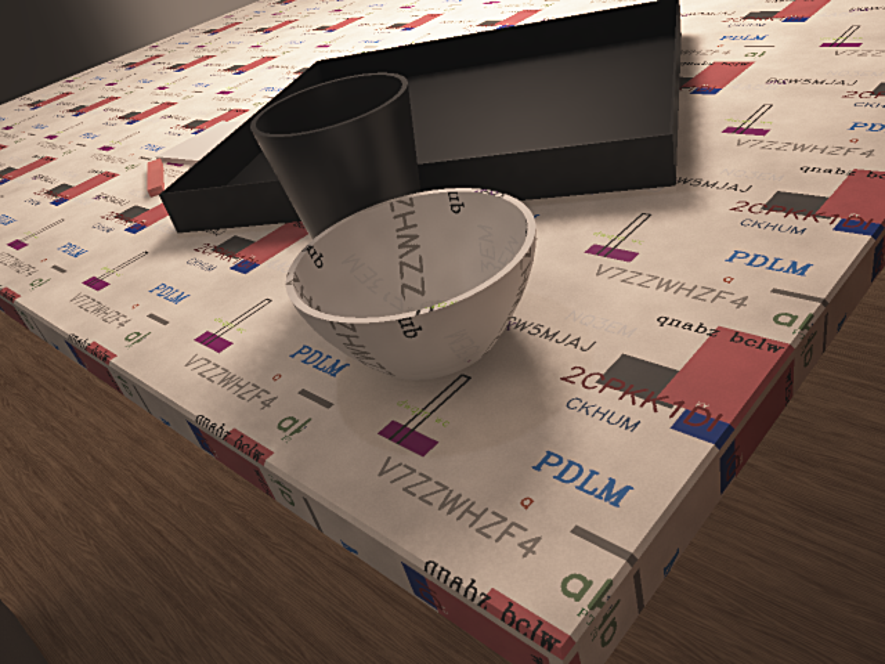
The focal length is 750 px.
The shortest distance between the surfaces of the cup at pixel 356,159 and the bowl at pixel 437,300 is 1.0 cm.
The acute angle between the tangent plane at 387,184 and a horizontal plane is 82 degrees.
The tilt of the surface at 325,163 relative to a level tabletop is 82 degrees.
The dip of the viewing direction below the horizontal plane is 34 degrees.
